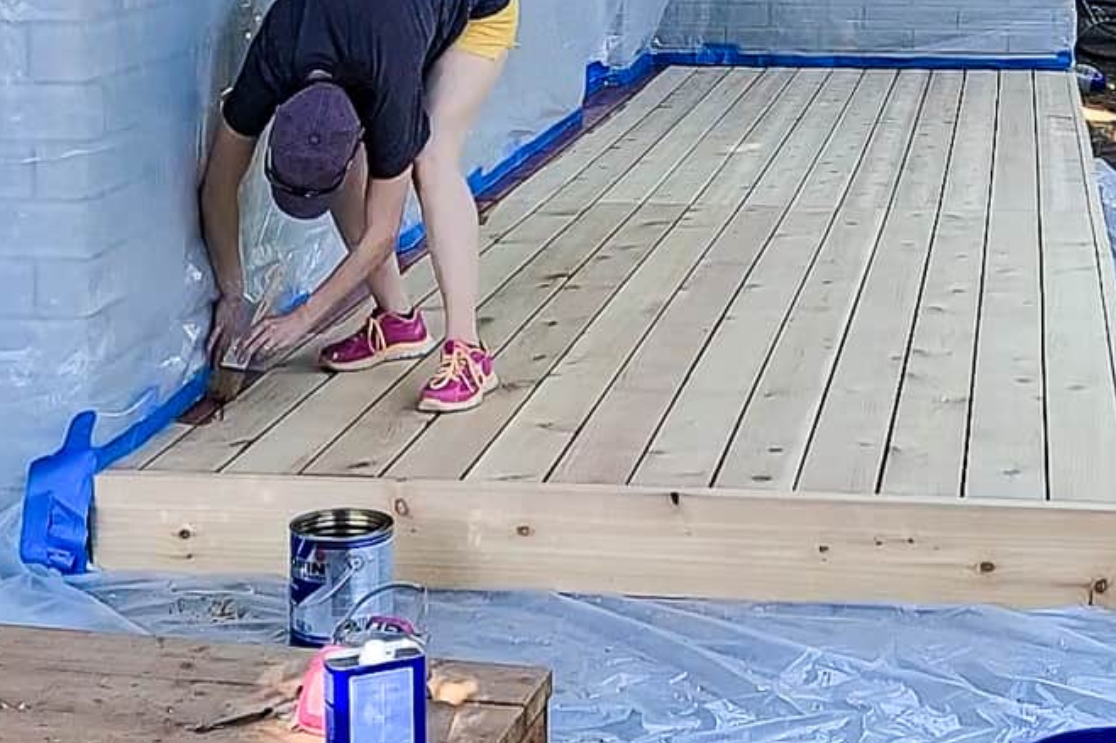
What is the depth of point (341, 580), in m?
3.041
